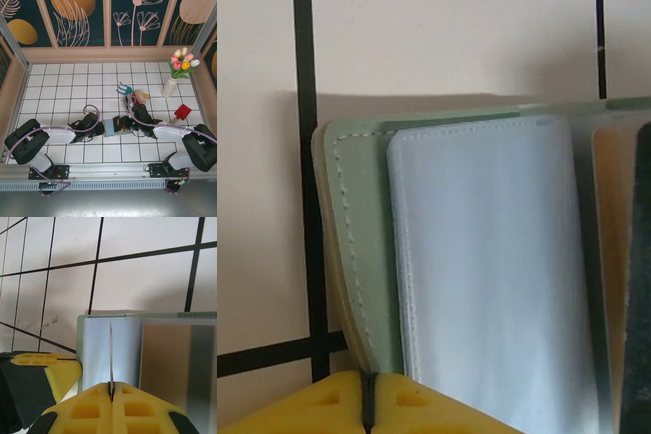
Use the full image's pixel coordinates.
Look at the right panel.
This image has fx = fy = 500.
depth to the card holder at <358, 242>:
92 mm.
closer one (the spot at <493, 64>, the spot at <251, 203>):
The spot at <251, 203>.
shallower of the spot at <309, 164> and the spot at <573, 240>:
The spot at <309, 164>.
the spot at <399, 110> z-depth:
107 mm.
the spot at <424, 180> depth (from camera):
98 mm.
